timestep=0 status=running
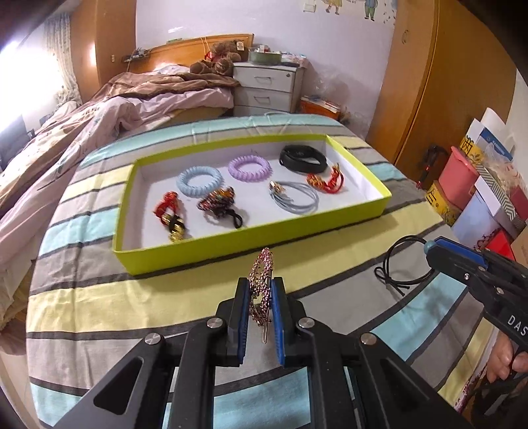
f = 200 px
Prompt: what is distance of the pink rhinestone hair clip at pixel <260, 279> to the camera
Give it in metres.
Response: Its depth is about 0.127 m.

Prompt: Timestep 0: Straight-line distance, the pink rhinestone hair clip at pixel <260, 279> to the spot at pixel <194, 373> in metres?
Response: Roughly 0.080 m.

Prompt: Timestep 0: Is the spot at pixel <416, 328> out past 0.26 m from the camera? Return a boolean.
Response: false

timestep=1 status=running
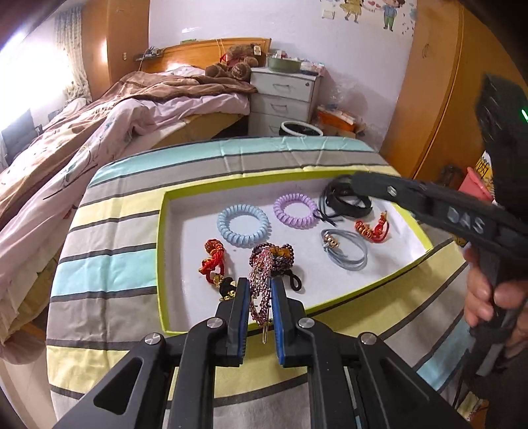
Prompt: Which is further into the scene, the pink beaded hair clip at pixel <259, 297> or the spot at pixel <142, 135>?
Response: The spot at pixel <142, 135> sits farther back.

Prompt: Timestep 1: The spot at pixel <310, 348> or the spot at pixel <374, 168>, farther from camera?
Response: The spot at pixel <374, 168>, by depth.

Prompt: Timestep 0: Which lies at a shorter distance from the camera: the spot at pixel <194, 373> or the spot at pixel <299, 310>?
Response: Closer: the spot at pixel <194, 373>

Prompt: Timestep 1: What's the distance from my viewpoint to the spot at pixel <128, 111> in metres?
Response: Maybe 0.471 m.

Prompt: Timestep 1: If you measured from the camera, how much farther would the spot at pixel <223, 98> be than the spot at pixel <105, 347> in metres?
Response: Roughly 0.756 m.

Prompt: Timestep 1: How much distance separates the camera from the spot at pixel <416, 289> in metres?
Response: It's about 0.176 m away.

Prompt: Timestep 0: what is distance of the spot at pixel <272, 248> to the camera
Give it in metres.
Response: 0.179 m.

